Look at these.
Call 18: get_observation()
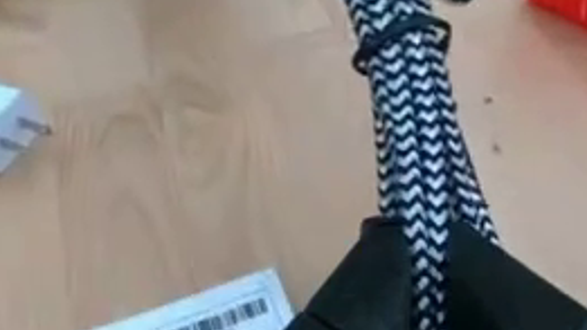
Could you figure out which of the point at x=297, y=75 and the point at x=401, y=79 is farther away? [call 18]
That's the point at x=297, y=75.

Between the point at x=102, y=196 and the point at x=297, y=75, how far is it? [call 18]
Roughly 0.107 m.

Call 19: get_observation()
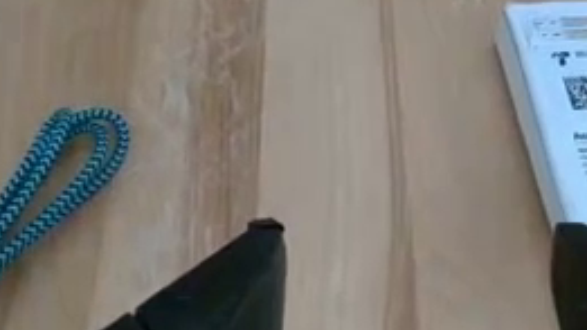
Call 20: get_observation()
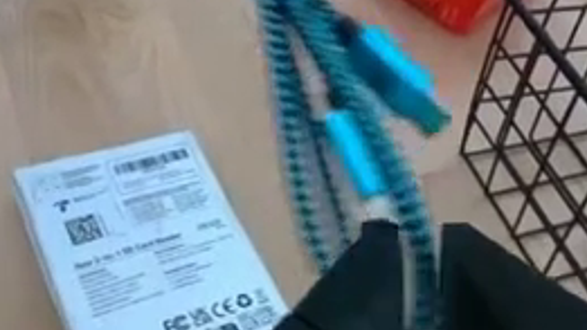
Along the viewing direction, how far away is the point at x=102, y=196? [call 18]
The camera is 0.310 m from the point at x=102, y=196.

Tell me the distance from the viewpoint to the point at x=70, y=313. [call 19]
That's 0.219 m.

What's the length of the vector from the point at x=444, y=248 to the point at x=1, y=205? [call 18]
About 0.257 m.

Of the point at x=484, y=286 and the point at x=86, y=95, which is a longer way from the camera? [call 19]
It's the point at x=86, y=95.

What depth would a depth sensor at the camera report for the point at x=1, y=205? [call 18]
Its depth is about 0.311 m.

